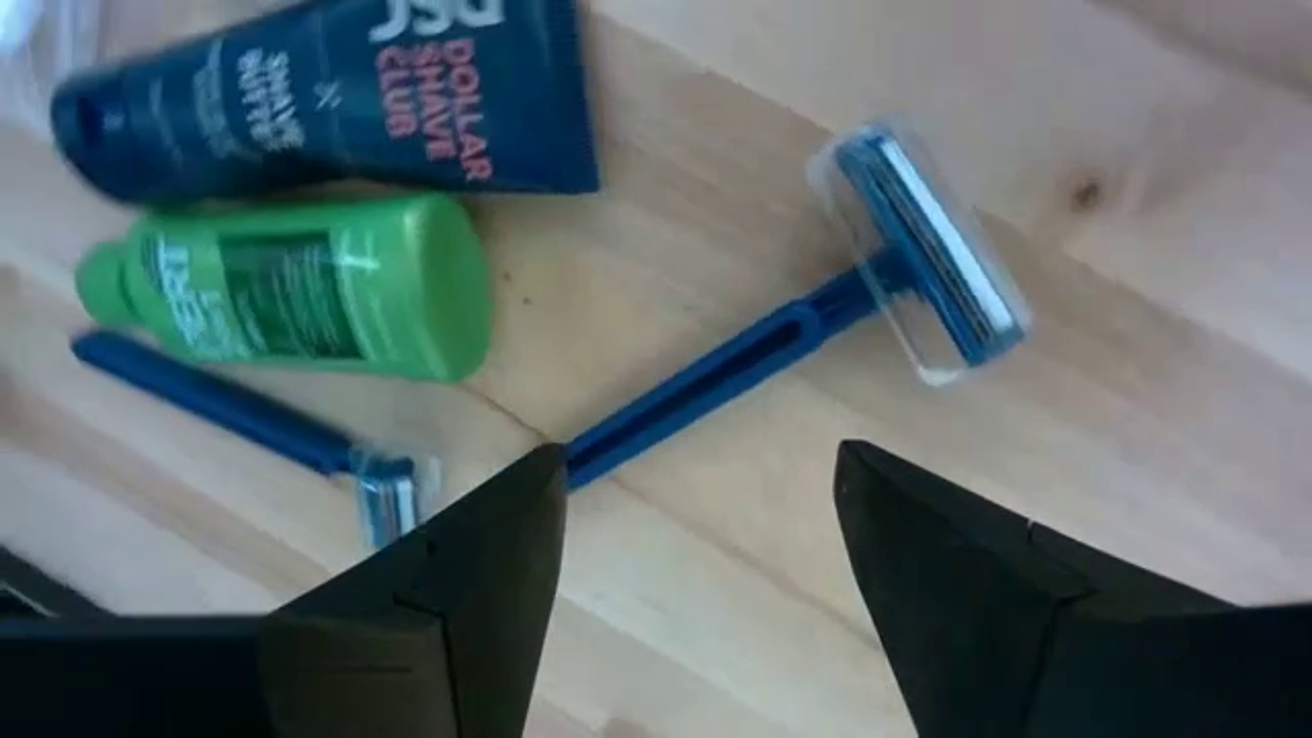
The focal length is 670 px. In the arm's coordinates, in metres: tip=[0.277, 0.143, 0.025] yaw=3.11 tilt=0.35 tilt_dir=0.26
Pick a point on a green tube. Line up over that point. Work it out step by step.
Green tube: pixel (335, 288)
Where the gripper would land: (756, 394)
Offset right in the picture: about -0.075 m
Offset up in the picture: about 0.024 m
Picture right, in the arm's axes = (cos(yaw), sin(yaw)) = (cos(3.11), sin(3.11)) = (-1.000, 0.032)
Picture up, in the arm's axes = (-sin(yaw), cos(yaw)) = (-0.032, -1.000)
Move = offset right * picture right + offset up * picture up = -0.075 * (-1.000, 0.032) + 0.024 * (-0.032, -1.000) = (0.074, -0.026) m
Target = tip + move = (0.277, 0.143) + (0.074, -0.026) = (0.351, 0.117) m
Length of the move = sqrt(0.074^2 + (-0.026)^2) = 0.078 m
Already lined up (within 0.02 m)? 0.078 >= 0.02, so no
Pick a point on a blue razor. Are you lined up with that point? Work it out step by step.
Blue razor: pixel (927, 277)
Where the gripper would land: (756, 394)
Offset right in the picture: about 0.027 m
Offset up in the picture: about 0.031 m
Picture right, in the arm's axes = (cos(yaw), sin(yaw)) = (cos(3.11), sin(3.11)) = (-1.000, 0.032)
Picture up, in the arm's axes = (-sin(yaw), cos(yaw)) = (-0.032, -1.000)
Move = offset right * picture right + offset up * picture up = 0.027 * (-1.000, 0.032) + 0.031 * (-0.032, -1.000) = (-0.028, -0.030) m
Target = tip + move = (0.277, 0.143) + (-0.028, -0.030) = (0.249, 0.113) m
Length of the move = sqrt((-0.028)^2 + (-0.030)^2) = 0.041 m
Lined up (within 0.02 m)? 0.041 >= 0.02, so no
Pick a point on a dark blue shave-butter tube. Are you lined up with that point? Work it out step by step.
Dark blue shave-butter tube: pixel (417, 93)
Where the gripper would land: (756, 394)
Offset right in the picture: about -0.060 m
Offset up in the picture: about 0.057 m
Picture right, in the arm's axes = (cos(yaw), sin(yaw)) = (cos(3.11), sin(3.11)) = (-1.000, 0.032)
Picture up, in the arm's axes = (-sin(yaw), cos(yaw)) = (-0.032, -1.000)
Move = offset right * picture right + offset up * picture up = -0.060 * (-1.000, 0.032) + 0.057 * (-0.032, -1.000) = (0.058, -0.059) m
Target = tip + move = (0.277, 0.143) + (0.058, -0.059) = (0.335, 0.084) m
Length of the move = sqrt(0.058^2 + (-0.059)^2) = 0.083 m
Lined up (within 0.02 m)? 0.083 >= 0.02, so no
